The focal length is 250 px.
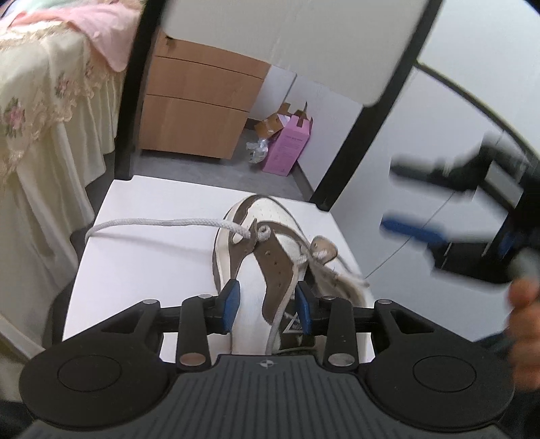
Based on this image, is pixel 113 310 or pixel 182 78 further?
pixel 182 78

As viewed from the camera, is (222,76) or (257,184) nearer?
(222,76)

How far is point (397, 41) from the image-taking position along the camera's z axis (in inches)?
9.51

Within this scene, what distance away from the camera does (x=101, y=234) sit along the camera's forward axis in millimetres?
235

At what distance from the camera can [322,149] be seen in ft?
3.41

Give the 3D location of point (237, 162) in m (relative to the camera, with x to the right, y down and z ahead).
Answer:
(-0.134, -0.302, 1.174)

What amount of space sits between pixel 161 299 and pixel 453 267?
266 mm

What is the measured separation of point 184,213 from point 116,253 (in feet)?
0.34

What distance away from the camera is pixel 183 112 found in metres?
0.84

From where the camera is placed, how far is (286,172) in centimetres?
123.6

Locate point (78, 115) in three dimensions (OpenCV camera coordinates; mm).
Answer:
(-421, -248, 412)

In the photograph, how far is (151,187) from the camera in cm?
31.2

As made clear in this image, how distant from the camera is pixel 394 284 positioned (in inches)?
26.76

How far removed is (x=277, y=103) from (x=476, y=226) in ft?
4.05

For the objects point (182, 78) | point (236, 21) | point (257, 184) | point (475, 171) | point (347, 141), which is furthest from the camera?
point (257, 184)

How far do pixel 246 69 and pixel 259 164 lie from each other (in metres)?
0.52

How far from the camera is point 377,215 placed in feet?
2.50

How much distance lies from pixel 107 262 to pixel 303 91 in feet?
4.13

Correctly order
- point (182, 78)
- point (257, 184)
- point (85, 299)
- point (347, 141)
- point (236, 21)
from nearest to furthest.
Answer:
1. point (85, 299)
2. point (236, 21)
3. point (347, 141)
4. point (182, 78)
5. point (257, 184)

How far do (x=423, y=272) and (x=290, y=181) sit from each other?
79.9 centimetres

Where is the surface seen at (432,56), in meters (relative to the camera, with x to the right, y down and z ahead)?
(0.520, -0.527, 0.523)

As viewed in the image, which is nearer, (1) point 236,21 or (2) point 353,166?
(1) point 236,21

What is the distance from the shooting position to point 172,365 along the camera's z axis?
57 mm
